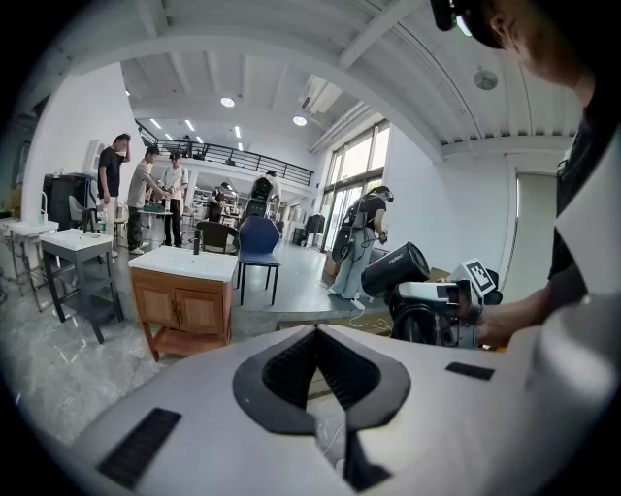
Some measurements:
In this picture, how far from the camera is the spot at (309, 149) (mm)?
6126 millimetres
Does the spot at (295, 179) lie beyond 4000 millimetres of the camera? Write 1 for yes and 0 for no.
1
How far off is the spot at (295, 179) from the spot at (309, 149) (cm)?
161.7 centimetres
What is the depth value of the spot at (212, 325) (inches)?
28.0 inches
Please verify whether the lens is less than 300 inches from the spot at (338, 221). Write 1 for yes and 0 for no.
1
